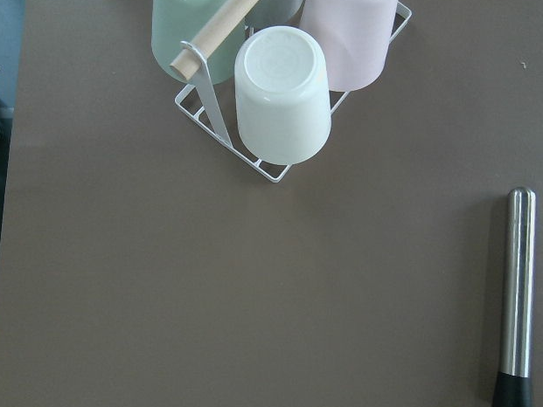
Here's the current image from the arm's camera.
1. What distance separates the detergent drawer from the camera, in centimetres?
I don't see the detergent drawer anywhere in the frame.
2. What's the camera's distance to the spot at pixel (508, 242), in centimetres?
It's 39cm away.
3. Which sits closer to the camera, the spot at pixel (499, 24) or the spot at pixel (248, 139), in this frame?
The spot at pixel (248, 139), it seems.
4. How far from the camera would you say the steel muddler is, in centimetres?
Somewhere near 37cm.
